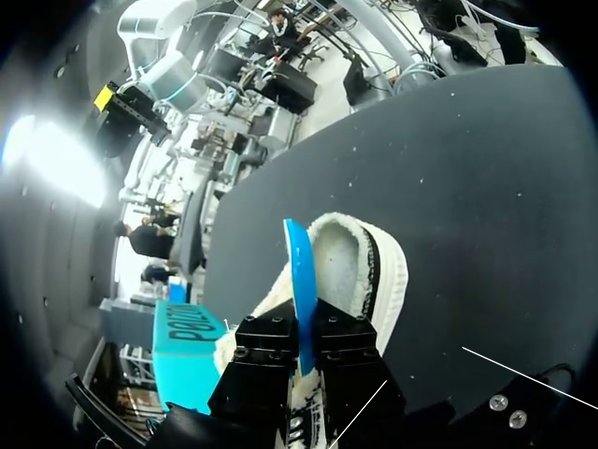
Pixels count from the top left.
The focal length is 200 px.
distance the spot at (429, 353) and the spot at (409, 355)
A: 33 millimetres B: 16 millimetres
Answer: B: 16 millimetres
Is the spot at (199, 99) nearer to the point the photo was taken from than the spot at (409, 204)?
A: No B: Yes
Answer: A: No
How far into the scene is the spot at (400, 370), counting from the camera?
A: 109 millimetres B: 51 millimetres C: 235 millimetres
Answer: A: 109 millimetres
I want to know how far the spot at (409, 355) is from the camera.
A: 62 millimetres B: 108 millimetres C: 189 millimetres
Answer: B: 108 millimetres
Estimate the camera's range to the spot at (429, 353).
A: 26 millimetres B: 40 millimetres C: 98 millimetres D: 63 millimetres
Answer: C: 98 millimetres
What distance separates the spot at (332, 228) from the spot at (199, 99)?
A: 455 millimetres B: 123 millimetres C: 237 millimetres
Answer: A: 455 millimetres
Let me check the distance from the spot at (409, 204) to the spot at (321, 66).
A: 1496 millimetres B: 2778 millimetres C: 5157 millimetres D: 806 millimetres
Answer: B: 2778 millimetres
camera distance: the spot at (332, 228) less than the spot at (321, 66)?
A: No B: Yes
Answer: B: Yes
